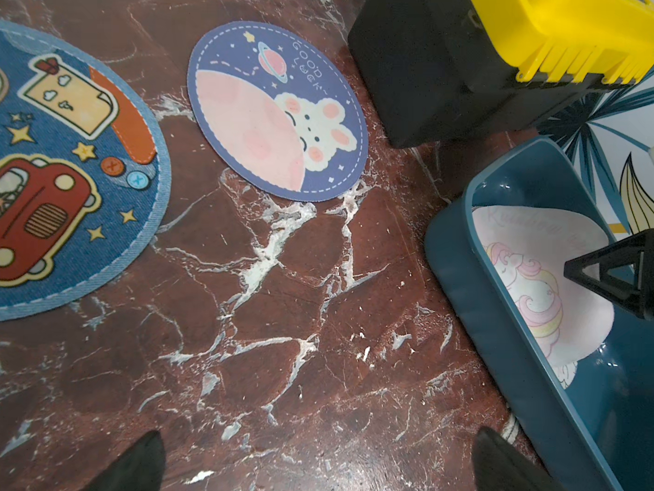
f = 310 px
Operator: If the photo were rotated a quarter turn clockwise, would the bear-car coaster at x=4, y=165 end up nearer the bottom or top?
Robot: Top.
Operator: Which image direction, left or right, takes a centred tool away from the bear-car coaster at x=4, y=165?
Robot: Right.
